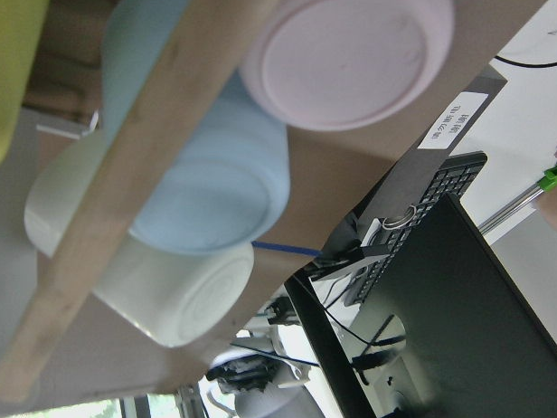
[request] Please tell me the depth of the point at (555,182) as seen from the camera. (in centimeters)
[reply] 85
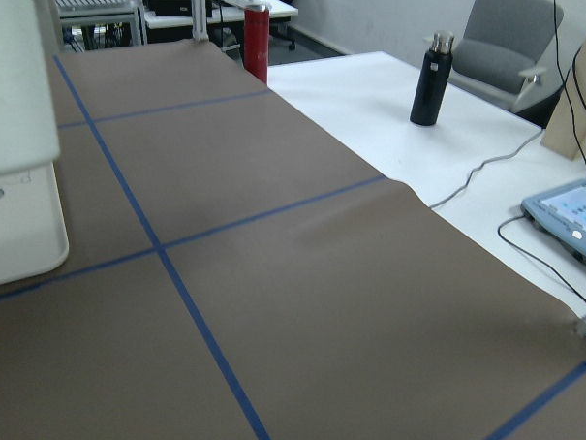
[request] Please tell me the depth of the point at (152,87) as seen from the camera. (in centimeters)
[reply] 101
